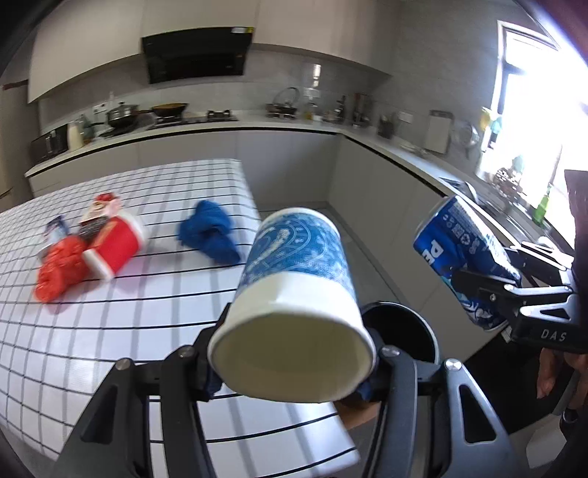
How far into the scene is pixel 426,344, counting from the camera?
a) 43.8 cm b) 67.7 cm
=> a)
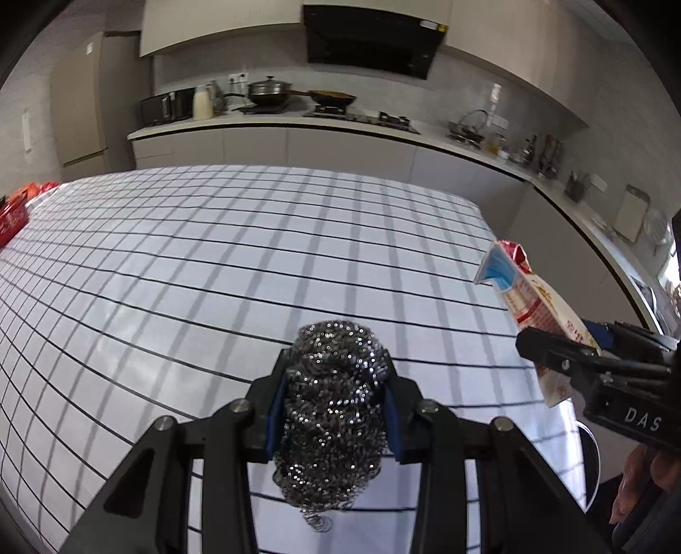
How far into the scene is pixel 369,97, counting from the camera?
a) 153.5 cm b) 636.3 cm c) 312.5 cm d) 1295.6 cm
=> a)
